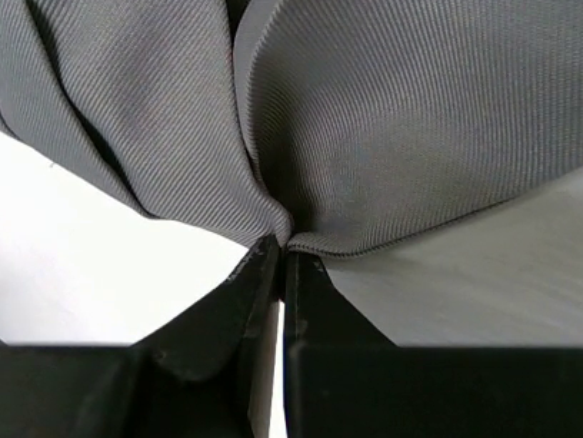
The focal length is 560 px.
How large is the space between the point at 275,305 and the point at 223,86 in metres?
0.050

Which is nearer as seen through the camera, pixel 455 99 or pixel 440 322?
pixel 455 99

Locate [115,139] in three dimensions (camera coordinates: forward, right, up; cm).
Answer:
(14.4, -4.5, 2.0)

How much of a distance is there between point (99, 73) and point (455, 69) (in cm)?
8.6

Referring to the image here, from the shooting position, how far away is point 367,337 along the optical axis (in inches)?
3.39

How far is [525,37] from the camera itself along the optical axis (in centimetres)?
9.0

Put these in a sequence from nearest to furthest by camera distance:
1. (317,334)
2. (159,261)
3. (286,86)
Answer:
(317,334)
(286,86)
(159,261)

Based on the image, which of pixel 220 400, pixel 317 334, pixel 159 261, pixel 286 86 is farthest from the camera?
pixel 159 261

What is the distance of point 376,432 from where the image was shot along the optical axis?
0.032m

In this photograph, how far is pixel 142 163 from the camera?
0.144 meters

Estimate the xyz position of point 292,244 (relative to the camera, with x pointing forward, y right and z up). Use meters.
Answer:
(0.141, 0.000, -0.006)

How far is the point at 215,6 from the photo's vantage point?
0.119m

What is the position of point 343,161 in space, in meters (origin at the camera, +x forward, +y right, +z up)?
(0.123, 0.012, 0.013)

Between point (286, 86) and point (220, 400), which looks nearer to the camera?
point (220, 400)

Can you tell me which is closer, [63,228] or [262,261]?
[262,261]

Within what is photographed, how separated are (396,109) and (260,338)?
0.052 m

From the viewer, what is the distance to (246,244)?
15.2cm

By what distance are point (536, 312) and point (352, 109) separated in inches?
2.24

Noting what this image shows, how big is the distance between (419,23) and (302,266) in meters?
0.055

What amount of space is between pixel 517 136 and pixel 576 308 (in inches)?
1.46

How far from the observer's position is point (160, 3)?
12.3 cm

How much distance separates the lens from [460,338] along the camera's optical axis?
0.133 metres

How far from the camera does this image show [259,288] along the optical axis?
0.358 ft
